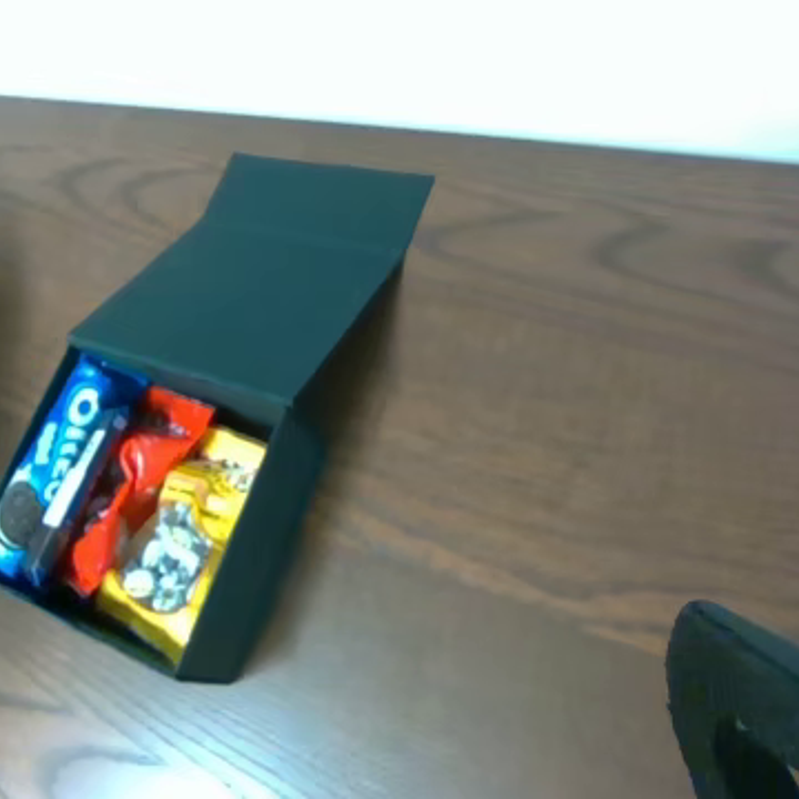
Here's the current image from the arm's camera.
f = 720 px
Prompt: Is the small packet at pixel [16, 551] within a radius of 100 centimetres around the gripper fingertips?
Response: Yes.

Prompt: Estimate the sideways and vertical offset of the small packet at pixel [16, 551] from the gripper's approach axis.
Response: Left by 20.1 centimetres, down by 22.9 centimetres.

